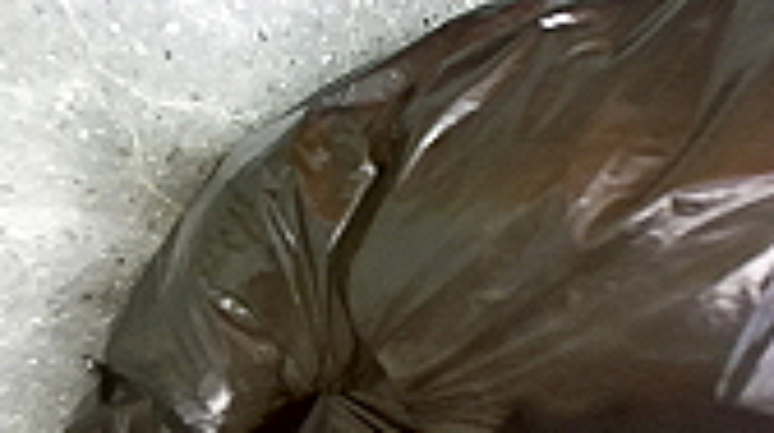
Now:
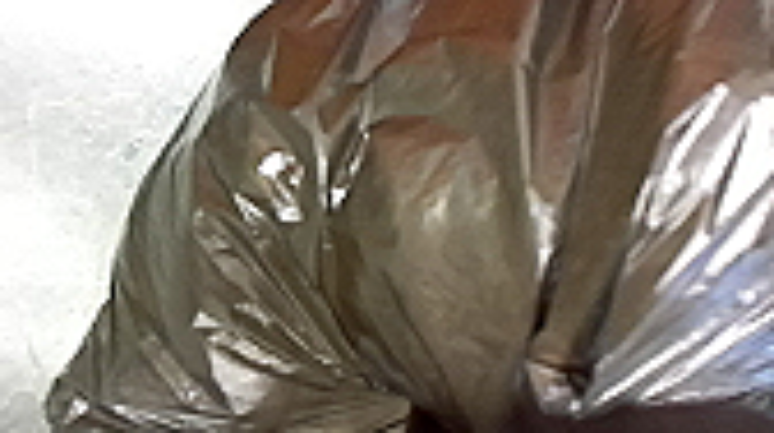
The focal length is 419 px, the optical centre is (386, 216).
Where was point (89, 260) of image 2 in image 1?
out of view
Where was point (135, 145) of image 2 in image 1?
out of view
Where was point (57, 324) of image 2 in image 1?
out of view
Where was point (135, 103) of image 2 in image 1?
out of view
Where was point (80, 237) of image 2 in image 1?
out of view
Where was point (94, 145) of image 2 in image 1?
out of view
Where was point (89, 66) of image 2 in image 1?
out of view
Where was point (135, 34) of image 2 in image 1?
out of view
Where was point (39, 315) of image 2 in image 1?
out of view
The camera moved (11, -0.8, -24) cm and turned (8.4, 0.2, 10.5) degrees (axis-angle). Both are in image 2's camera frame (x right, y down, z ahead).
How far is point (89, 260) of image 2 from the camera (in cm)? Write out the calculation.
In image 1: out of view, so can't triangulate
Depth by eye ≈ 36.1 cm
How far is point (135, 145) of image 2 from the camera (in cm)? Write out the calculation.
In image 1: out of view, so can't triangulate
Depth by eye ≈ 36.2 cm
